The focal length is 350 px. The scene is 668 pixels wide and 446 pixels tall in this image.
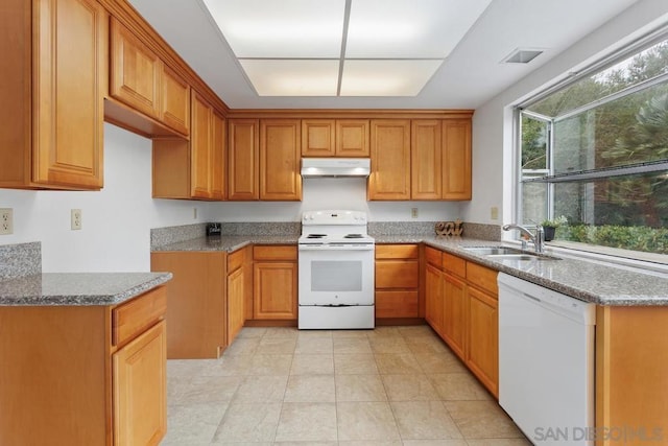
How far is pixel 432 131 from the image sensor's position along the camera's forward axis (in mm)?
3758

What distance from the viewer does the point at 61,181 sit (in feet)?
4.51

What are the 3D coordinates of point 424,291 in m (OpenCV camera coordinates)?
(0.90, 0.69, 3.46)

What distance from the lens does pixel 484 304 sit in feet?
7.16

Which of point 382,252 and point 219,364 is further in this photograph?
point 382,252

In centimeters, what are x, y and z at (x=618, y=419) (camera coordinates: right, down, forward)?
(106, 73, 129)

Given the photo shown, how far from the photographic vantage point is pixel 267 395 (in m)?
2.21

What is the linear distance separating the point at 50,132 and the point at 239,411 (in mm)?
1713

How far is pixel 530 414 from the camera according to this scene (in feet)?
5.43

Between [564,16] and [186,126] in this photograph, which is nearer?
[564,16]

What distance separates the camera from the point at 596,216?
2.27 m

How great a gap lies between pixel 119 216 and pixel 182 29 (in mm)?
1240

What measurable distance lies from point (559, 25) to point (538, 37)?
14cm

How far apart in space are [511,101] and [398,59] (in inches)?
47.1

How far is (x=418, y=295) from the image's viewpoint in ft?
11.5

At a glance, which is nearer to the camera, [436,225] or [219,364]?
[219,364]

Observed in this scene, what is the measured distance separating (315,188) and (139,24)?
237cm

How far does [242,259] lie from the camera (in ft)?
10.6

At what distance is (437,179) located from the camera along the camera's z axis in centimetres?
379

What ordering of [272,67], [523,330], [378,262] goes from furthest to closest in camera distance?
[378,262] → [272,67] → [523,330]

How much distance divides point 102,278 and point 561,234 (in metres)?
2.93

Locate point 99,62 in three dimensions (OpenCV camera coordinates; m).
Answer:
(-1.10, -0.75, 1.62)

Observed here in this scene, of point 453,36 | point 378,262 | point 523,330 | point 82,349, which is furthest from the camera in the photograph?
point 378,262
